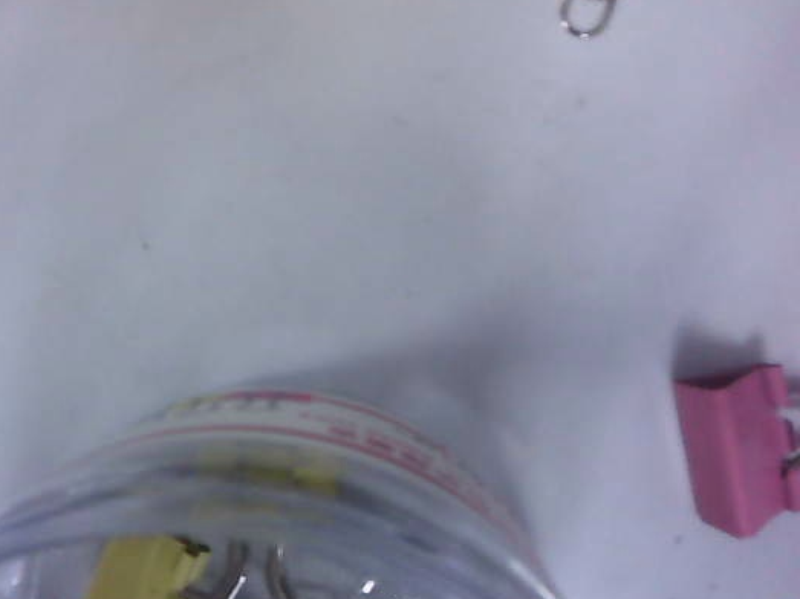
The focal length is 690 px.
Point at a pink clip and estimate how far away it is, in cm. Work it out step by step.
Location: (741, 443)
Opposite edges: (727, 374), (757, 529)
Apparent size = √((757 - 727)² + (529 - 374)²) = 158 px
Physical size ≈ 2.6 cm
Distance from the camera = focal length · physical size / apparent size = 690 · 2.6 / 158 = 11.4 cm
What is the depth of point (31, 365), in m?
0.130
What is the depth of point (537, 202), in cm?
12.0
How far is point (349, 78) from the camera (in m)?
0.120
